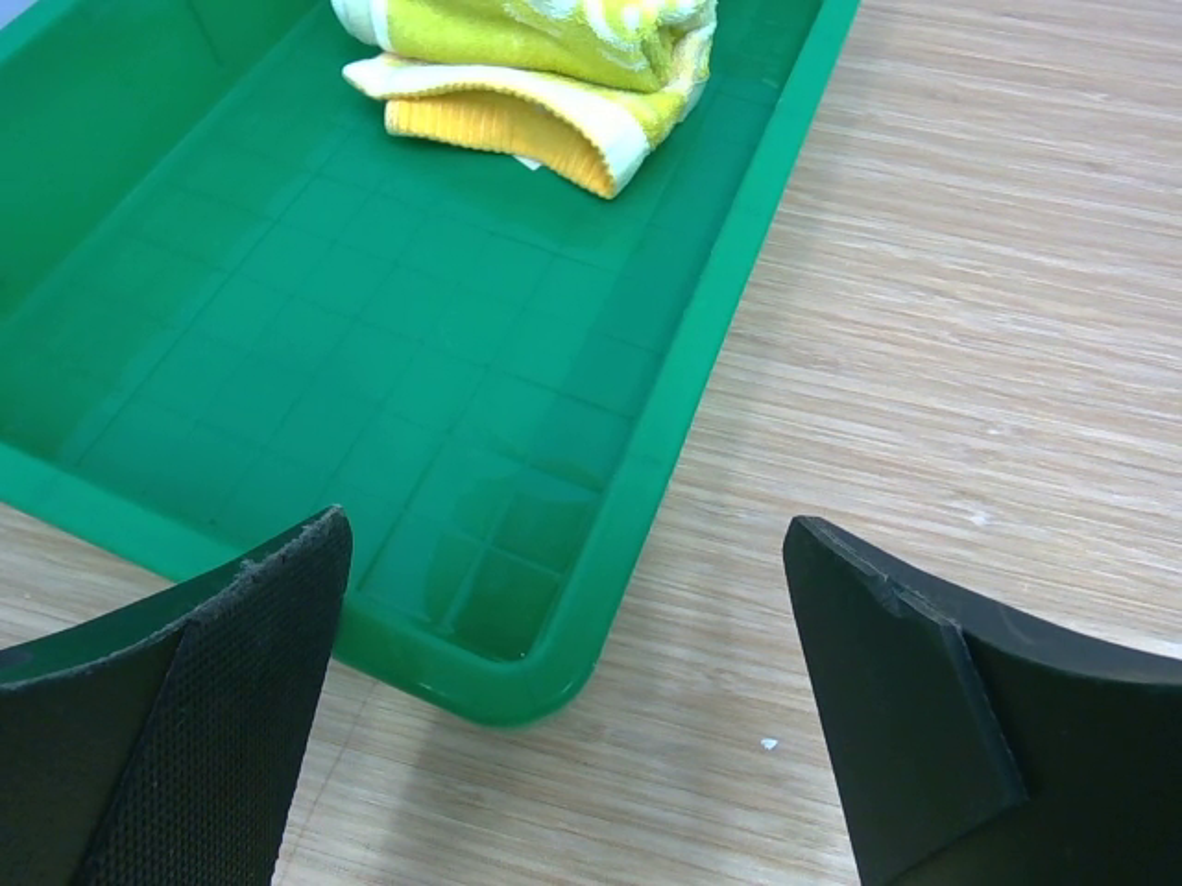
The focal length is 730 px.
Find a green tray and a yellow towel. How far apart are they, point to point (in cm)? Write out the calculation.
Green tray: pixel (277, 312), depth ≈ 24.9 cm
Yellow towel: pixel (519, 78), depth ≈ 26.0 cm
Offset across the image ≈ 12.0 cm
Depth offset = 26.0 - 24.9 = 1.1 cm
Straight-line distance = √(offset across the image² + depth offset²) = √(12.0² + 1.1²) = 12.1 cm
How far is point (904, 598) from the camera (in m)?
0.099
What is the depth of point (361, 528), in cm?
21.5
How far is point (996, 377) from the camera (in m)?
0.245
